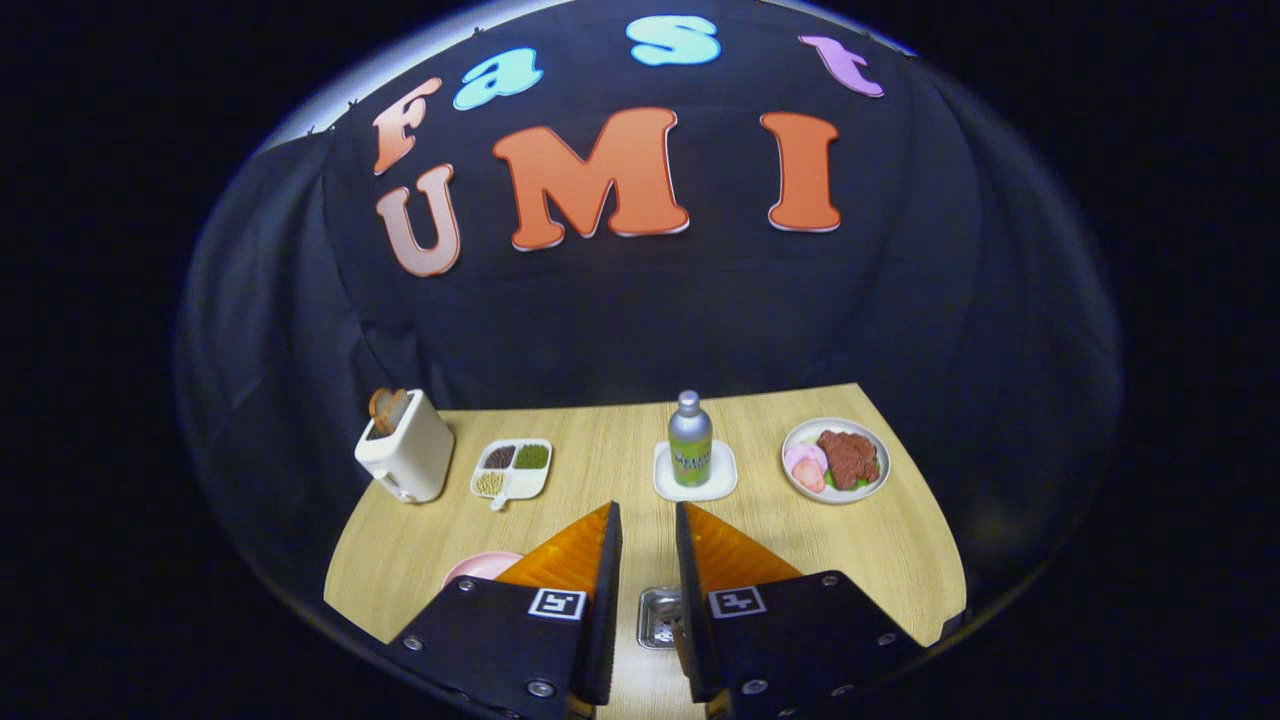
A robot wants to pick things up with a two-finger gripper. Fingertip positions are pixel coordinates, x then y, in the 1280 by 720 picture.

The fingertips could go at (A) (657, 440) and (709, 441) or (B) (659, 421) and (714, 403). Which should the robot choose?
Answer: B

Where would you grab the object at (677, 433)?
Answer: [[664, 406], [724, 419]]

